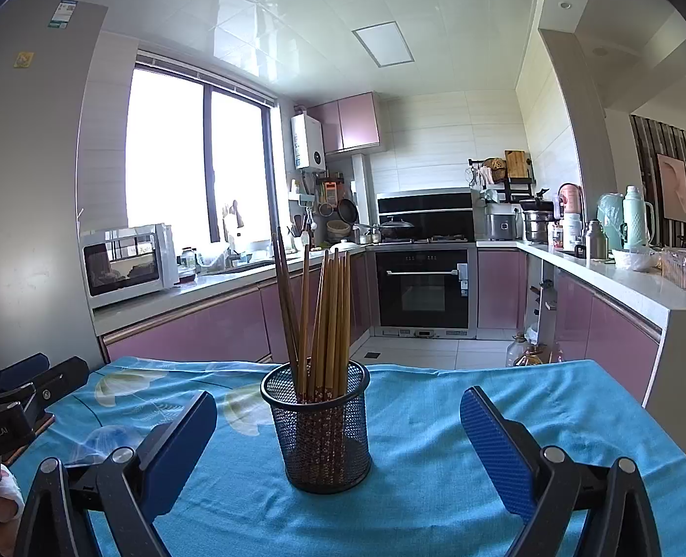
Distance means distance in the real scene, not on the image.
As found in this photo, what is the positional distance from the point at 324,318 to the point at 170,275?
950mm

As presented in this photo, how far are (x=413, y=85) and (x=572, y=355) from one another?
257.6 centimetres

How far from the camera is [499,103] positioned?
89.81 inches

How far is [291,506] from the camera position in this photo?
0.195m

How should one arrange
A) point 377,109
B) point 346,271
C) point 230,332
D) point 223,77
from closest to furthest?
point 346,271
point 230,332
point 223,77
point 377,109

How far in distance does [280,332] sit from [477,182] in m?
2.226

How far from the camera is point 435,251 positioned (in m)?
2.284

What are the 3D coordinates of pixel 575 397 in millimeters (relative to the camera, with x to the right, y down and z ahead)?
(293, 139, 271)

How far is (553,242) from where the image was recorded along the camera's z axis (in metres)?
1.488

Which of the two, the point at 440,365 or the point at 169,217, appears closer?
the point at 169,217

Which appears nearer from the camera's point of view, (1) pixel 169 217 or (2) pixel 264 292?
(2) pixel 264 292

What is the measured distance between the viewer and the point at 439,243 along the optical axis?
2248 mm

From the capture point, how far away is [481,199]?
8.247ft

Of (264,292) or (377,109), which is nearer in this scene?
(264,292)

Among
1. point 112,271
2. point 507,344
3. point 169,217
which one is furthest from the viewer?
point 507,344

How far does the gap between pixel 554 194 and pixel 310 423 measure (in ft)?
6.626

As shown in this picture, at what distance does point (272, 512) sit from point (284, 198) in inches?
99.23

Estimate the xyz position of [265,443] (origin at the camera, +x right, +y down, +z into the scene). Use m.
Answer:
(-0.085, 0.178, 0.285)

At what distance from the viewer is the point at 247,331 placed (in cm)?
118.1

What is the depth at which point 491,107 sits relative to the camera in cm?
232.8

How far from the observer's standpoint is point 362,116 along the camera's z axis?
2589 mm

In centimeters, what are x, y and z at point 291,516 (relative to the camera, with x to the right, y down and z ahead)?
(-4.1, 18.9, 18.4)

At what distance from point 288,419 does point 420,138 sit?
300.1 centimetres
